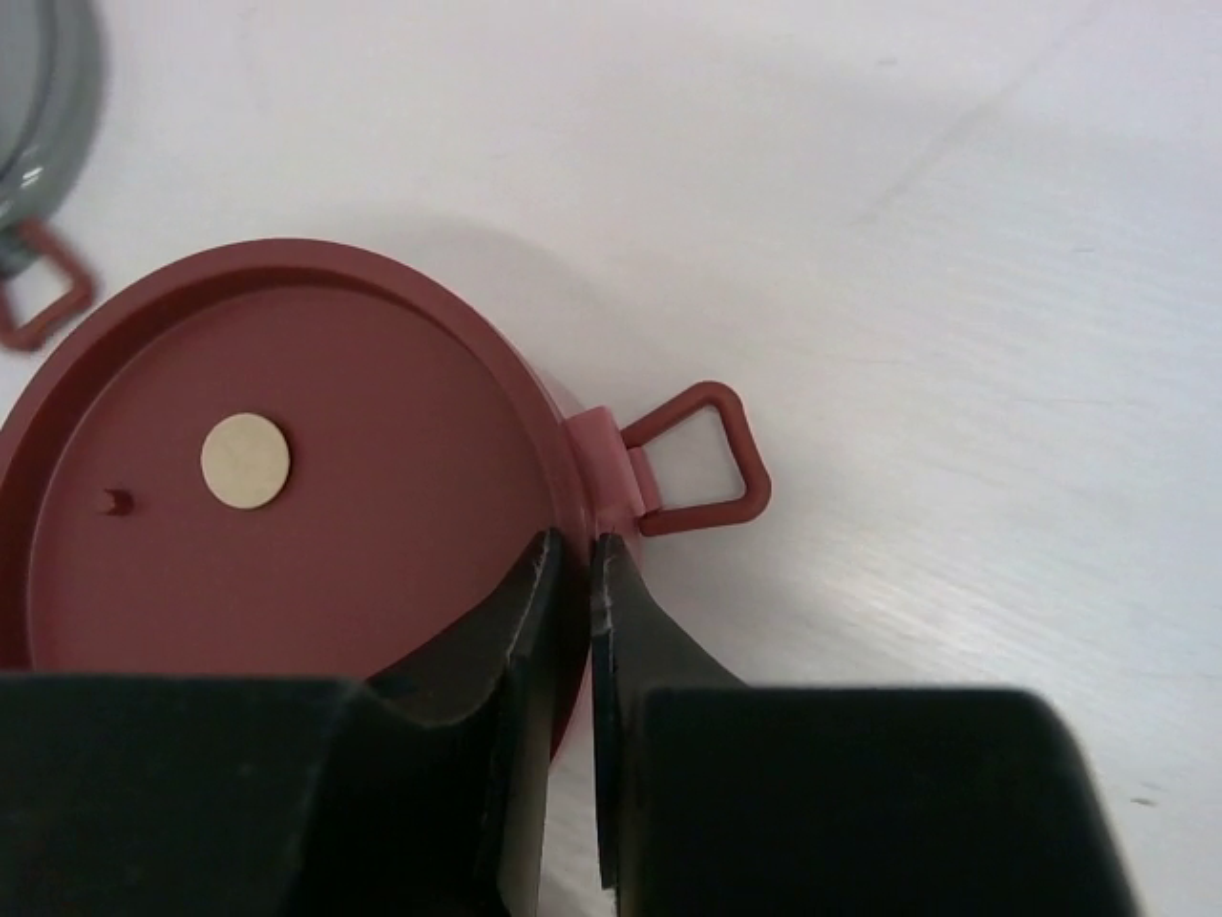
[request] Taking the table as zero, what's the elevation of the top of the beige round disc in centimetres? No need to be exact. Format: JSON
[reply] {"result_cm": 6}
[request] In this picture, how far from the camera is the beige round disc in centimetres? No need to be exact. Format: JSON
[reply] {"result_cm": 17}
